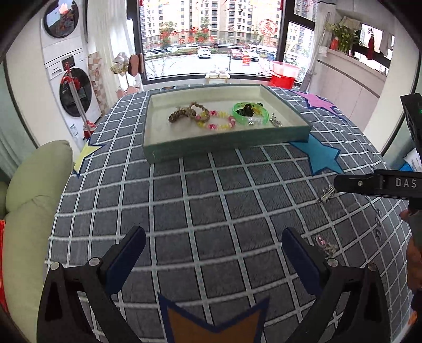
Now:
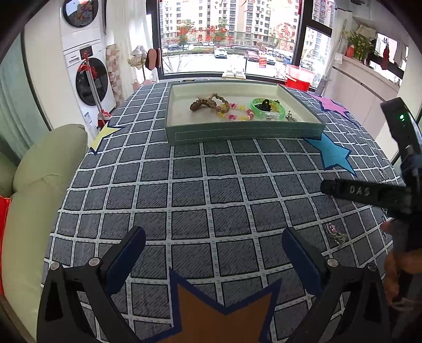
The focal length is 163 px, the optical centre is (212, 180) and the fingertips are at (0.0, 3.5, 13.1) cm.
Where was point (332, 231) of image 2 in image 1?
[321, 243]
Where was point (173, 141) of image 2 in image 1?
[151, 159]
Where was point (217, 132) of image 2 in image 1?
[197, 146]
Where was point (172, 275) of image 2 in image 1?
[161, 300]
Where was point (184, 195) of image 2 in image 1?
[166, 218]
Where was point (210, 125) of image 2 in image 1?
[189, 139]
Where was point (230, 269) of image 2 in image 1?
[217, 290]
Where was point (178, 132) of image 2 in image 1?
[156, 150]
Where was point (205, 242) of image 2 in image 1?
[190, 266]
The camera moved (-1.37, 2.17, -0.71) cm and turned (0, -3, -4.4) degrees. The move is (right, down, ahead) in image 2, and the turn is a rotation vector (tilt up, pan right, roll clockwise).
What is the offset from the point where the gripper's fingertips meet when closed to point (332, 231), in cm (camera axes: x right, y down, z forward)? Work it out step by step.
Same point in image 1: (321, 243)
Lens distortion: too large to triangulate
Depth ~ 14.9 cm
Right of the camera ~ 14.3 cm
Down from the camera ~ 6.1 cm
From the fingertips = (right, down, depth) - fingertips = (14.3, 6.1, 14.9) - (0.0, 3.5, 13.1) = (14.3, 2.6, 1.8) cm
If I closed now, would that point be between the fingertips? no
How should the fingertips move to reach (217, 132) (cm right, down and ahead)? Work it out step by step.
Same point in image 1: (197, 146)
Lens distortion: too large to triangulate
Depth ~ 23.0 cm
Right of the camera = (x - centre x) * depth / focal length = (217 - 212) * 23.0 / 163 = 0.7 cm
Down from the camera = (y - centre y) * depth / focal length = (132 - 180) * 23.0 / 163 = -6.8 cm
From the fingertips = (right, down, depth) - fingertips = (0.7, -6.8, 23.0) - (0.0, 3.5, 13.1) = (0.7, -10.3, 9.9) cm
If I closed now, would that point be between the fingertips? no
